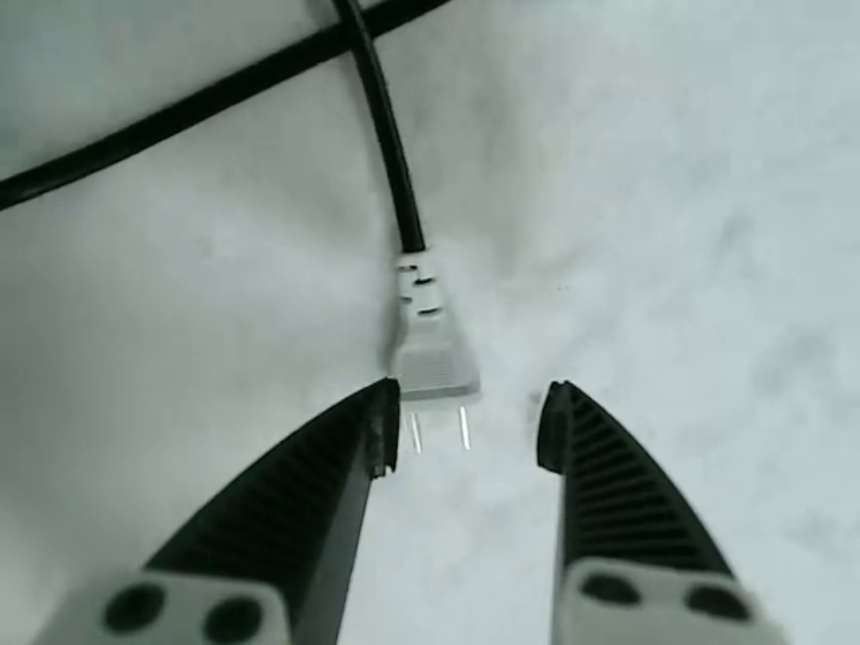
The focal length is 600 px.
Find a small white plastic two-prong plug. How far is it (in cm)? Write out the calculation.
Position in the image: (434, 368)
Endpoints: (392, 362), (466, 343)
Apparent span = sqrt((466 - 392)^2 + (362 - 343)^2) = 76 px
Real span: about 2.0 cm
Distance from the camera = focal length * real span / apparent span = 600 * 2.0 / 76 = 15.8 cm
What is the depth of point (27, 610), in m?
0.20
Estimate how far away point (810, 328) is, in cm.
15.3
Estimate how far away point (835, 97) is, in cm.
12.9
